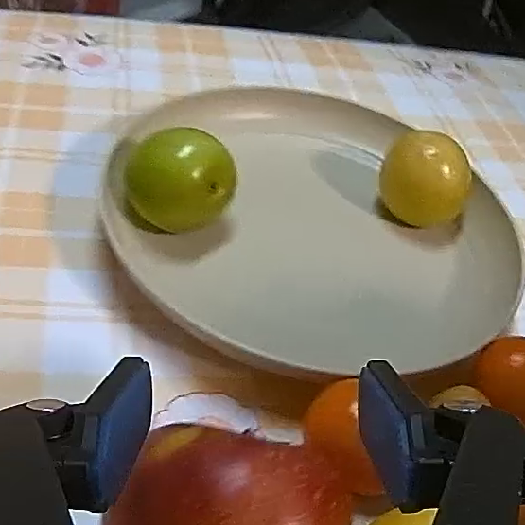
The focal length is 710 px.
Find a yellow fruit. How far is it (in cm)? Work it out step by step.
Pixel: (426, 170)
Edges: (425, 131), (425, 226)
Apparent span = 226 − 131 = 95 px
True span ≈ 4.6 cm
Depth = focal length × true span / apparent span = 710 × 4.6 / 95 = 34.4 cm
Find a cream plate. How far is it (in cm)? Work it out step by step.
Pixel: (300, 282)
Edges: (104, 181), (521, 292)
Apparent span = √((521 − 104)² + (292 − 181)²) = 432 px
True span ≈ 18.8 cm
Depth = focal length × true span / apparent span = 710 × 18.8 / 432 = 30.9 cm
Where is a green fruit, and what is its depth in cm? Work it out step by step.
Pixel: (179, 175)
Edges: (124, 179), (236, 179)
Apparent span = 236 − 124 = 112 px
True span ≈ 4.7 cm
Depth = focal length × true span / apparent span = 710 × 4.7 / 112 = 29.8 cm
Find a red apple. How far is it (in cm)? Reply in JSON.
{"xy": [210, 499], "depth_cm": 16.2}
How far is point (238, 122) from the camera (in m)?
0.375
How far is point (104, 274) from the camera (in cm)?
29.2
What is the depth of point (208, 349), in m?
0.272
